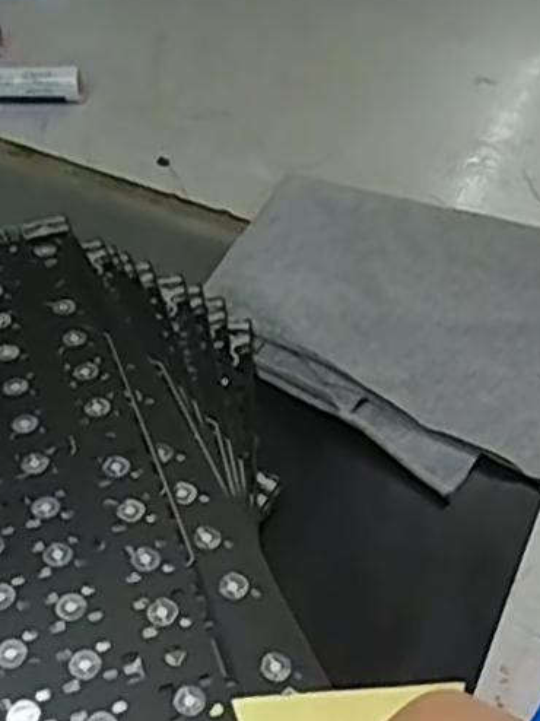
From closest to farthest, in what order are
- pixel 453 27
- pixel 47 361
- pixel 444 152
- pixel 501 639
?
pixel 501 639
pixel 47 361
pixel 444 152
pixel 453 27

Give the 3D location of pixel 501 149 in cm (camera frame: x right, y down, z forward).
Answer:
(11.1, -10.1, 46.2)

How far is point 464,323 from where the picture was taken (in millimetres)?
370

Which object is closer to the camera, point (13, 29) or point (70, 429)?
point (70, 429)

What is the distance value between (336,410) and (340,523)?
0.045 m

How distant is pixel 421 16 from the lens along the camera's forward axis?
21.03 inches

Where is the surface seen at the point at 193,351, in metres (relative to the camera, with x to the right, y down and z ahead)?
(-0.029, -0.003, 0.358)

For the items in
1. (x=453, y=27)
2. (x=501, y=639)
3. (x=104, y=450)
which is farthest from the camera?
(x=453, y=27)

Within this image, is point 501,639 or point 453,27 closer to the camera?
point 501,639

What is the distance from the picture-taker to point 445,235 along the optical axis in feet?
1.331

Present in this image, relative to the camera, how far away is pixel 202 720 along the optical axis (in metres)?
0.255

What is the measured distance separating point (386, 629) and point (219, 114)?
0.288 meters

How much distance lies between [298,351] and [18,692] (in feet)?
0.518

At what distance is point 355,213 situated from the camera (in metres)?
0.414

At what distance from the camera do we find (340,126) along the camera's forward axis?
18.43 inches

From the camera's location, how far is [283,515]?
307mm

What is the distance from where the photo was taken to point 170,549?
291 millimetres

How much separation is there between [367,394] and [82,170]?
19.1 centimetres

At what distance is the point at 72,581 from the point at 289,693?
0.073 meters

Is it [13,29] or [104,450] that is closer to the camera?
[104,450]

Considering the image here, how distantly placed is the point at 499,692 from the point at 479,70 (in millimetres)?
345

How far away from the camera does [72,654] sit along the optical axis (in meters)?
0.265

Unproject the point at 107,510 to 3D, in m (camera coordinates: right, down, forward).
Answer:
(-0.052, 0.048, 0.300)
